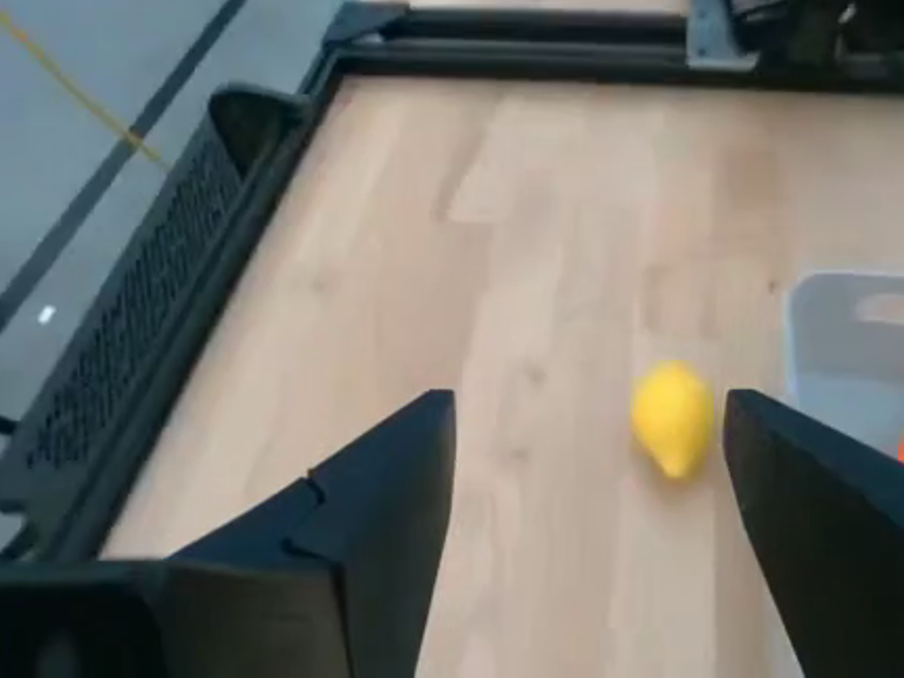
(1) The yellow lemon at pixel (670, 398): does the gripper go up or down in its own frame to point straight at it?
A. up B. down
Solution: B.
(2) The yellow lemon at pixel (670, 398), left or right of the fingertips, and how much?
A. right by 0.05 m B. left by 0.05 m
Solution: A.
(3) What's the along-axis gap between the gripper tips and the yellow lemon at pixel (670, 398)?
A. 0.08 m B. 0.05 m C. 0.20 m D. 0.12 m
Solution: C.
